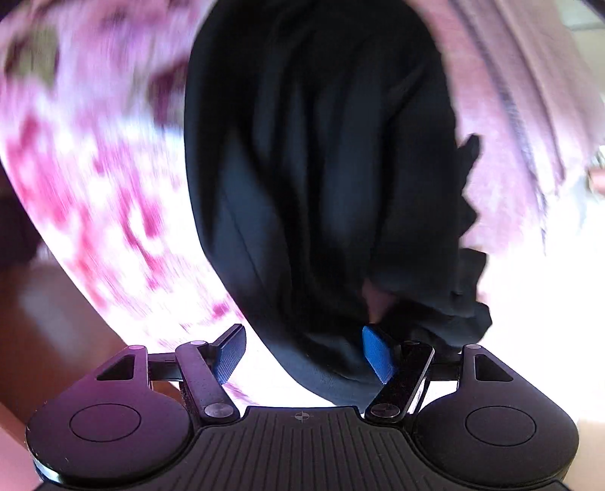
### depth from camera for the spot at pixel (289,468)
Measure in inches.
1.5 in

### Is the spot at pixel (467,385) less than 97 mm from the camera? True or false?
true

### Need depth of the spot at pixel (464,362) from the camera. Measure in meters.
0.071 m

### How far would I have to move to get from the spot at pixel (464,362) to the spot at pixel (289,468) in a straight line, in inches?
2.5 in

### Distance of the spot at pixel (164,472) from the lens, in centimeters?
3.5 cm

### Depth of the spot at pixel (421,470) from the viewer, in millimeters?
35 mm

